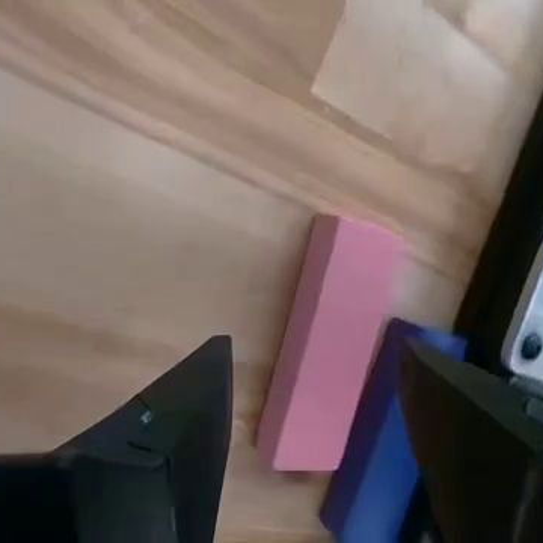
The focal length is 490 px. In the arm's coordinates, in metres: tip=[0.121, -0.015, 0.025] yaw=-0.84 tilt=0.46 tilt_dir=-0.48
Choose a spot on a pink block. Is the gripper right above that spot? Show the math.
Pink block: at (343, 294)
Going straight down, the gripper lands at: (255, 305)
Gap right in the picture ≈ 0.025 m
Gap up in the picture ≈ 0.003 m
Picture right, in the arm's axes = (cos(yaw), sin(yaw)) = (cos(-0.84), sin(-0.84)) = (0.667, -0.745)
Picture up, in the arm's axes = (-sin(yaw), cos(yaw)) = (0.745, 0.667)
Move = gap right * picture right + gap up * picture up = 0.025 * (0.667, -0.745) + 0.003 * (0.745, 0.667) = (0.019, -0.017) m
New position = tip + move = (0.121, -0.015) + (0.019, -0.017) = (0.140, -0.032) m
Distance to move = sqrt(0.019^2 + (-0.017)^2) = 0.025 m
Lined up (within 0.02 m)? 0.025 >= 0.02, so no
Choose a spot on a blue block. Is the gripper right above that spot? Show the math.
Blue block: at (377, 475)
Going straight down, the gripper lands at: (255, 305)
Gap right in the picture ≈ 0.039 m
Gap up in the picture ≈ -0.062 m
Picture right, in the arm's axes = (cos(yaw), sin(yaw)) = (cos(-0.84), sin(-0.84)) = (0.667, -0.745)
Picture up, in the arm's axes = (-sin(yaw), cos(yaw)) = (0.745, 0.667)
Move = gap right * picture right + gap up * picture up = 0.039 * (0.667, -0.745) + (-0.062) * (0.745, 0.667) = (-0.020, -0.070) m
New position = tip + move = (0.121, -0.015) + (-0.020, -0.070) = (0.101, -0.085) m
Distance to move = sqrt((-0.020)^2 + (-0.070)^2) = 0.073 m
Lined up (within 0.02 m)? 0.073 >= 0.02, so no
